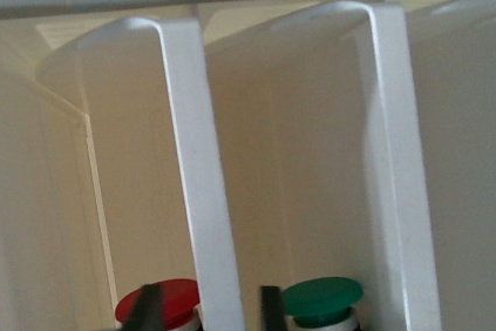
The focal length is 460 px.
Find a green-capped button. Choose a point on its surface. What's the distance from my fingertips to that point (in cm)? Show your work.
Where the fingertips would meet: pixel (208, 327), depth: about 16.4 cm
Green-capped button: pixel (320, 302), depth: about 18.6 cm
Forward = object depth - fingertip depth = 18.6 - 16.4 = 2.2 cm
Right of the fingertips: about 4.5 cm
Down from the fingertips: about -0.2 cm
Straight-line distance = sqrt(forward^2 + right^2 + down^2) = sqrt(2.2^2 + 4.5^2 + (-0.2)^2) = 5.0 cm
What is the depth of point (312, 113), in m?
0.198
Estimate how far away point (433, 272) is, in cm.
14.8
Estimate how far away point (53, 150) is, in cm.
22.5
